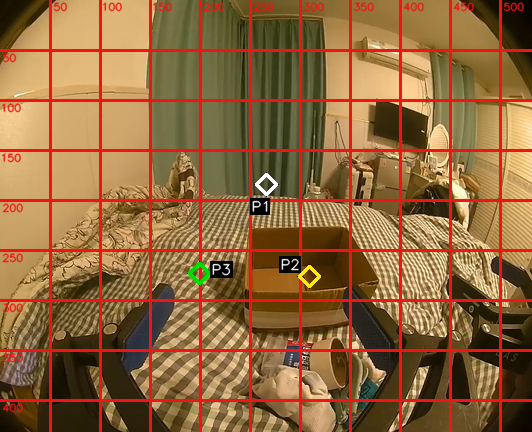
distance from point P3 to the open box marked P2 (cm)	24.4
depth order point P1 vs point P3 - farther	point P1
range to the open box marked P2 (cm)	44.9
